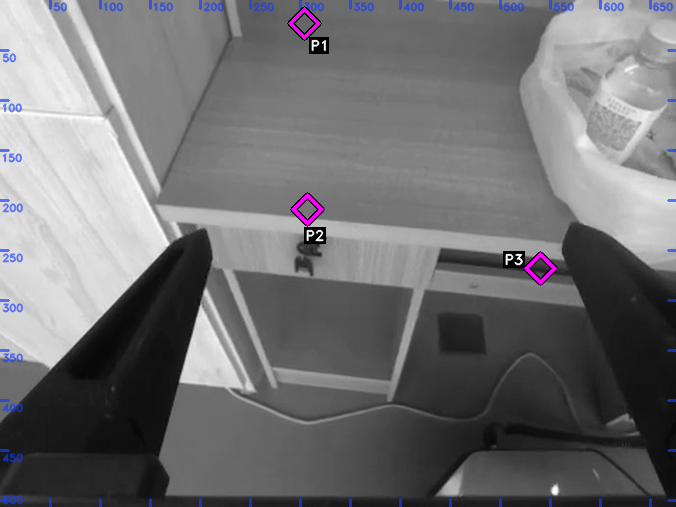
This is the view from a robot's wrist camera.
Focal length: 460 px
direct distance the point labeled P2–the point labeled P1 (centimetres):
35.1
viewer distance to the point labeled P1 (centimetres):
67.9
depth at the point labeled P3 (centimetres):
55.4
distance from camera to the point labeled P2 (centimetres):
47.7
